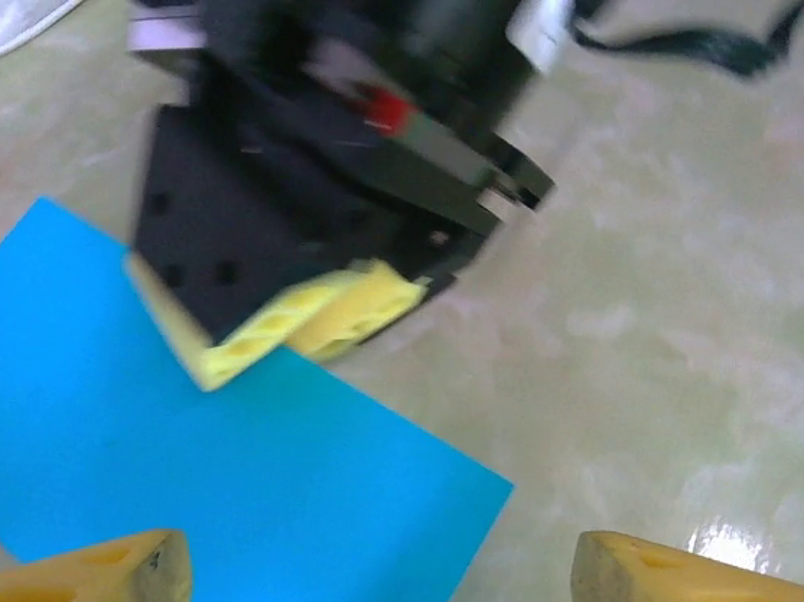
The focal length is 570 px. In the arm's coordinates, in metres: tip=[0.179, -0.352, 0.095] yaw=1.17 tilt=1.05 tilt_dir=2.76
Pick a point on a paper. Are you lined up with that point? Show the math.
Paper: at (334, 523)
Where the gripper would land if lowered vertically: (388, 582)
Gap right in the image ≈ -0.016 m
Gap up in the image ≈ 0.014 m
Image right, in the arm's axes = (cos(yaw), sin(yaw)) = (cos(1.17), sin(1.17)) = (0.390, 0.921)
Image up, in the arm's axes = (-sin(yaw), cos(yaw)) = (-0.921, 0.390)
Move = gap right · image right + gap up · image up = -0.016 · (0.390, 0.921) + 0.014 · (-0.921, 0.390) = (-0.019, -0.009) m
New position = tip + move = (0.179, -0.352) + (-0.019, -0.009) = (0.160, -0.361) m
Length of the move = √((-0.019)² + (-0.009)²) = 0.021 m
Lined up (within 0.02 m)? 0.021 ≥ 0.02, so no
